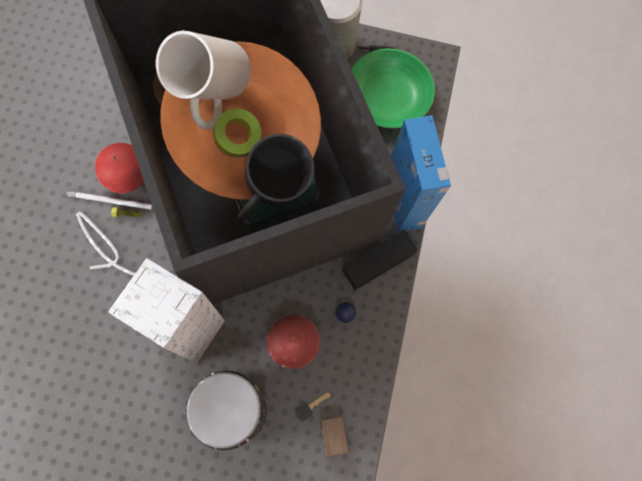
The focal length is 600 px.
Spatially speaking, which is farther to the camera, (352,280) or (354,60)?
(354,60)

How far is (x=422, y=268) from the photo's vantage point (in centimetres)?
149.6

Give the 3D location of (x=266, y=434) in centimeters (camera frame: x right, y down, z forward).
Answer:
(-7.2, 25.3, 79.0)

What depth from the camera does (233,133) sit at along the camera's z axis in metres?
0.80

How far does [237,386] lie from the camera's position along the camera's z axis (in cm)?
68.8

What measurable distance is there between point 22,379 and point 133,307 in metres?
0.29

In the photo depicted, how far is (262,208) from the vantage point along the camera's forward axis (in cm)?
81.0

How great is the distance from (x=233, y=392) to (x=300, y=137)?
0.34 meters

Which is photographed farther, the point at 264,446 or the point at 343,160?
the point at 343,160

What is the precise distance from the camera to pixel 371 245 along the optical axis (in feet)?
2.84

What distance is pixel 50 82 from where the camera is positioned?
914 millimetres

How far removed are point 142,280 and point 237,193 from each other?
0.20m

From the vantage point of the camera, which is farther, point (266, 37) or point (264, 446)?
point (266, 37)

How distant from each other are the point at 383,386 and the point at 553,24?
4.360 ft

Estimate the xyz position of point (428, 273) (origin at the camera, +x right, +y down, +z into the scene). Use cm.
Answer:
(26.7, 8.2, 149.3)

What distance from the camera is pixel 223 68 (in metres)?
0.70

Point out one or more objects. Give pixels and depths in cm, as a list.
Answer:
- bowl (394, 86): 93.1 cm
- ball (345, 312): 80.9 cm
- block (334, 436): 75.8 cm

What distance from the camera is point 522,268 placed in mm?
1506
